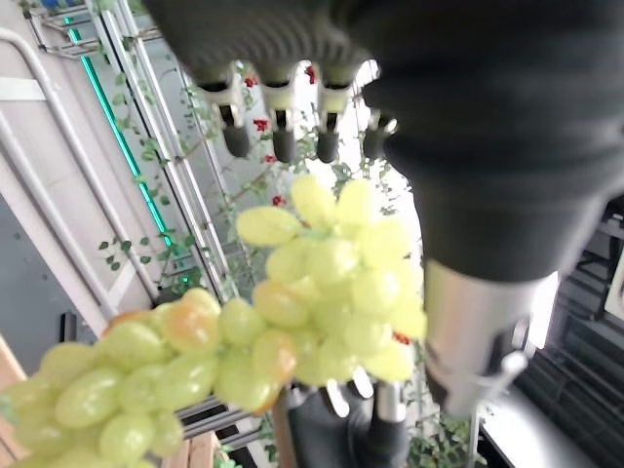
the spot at pixel [104, 369] distance to camera: 4 inches
range to the spot at pixel [368, 261]: 4 inches
the spot at pixel [286, 276] distance from lens: 4 inches
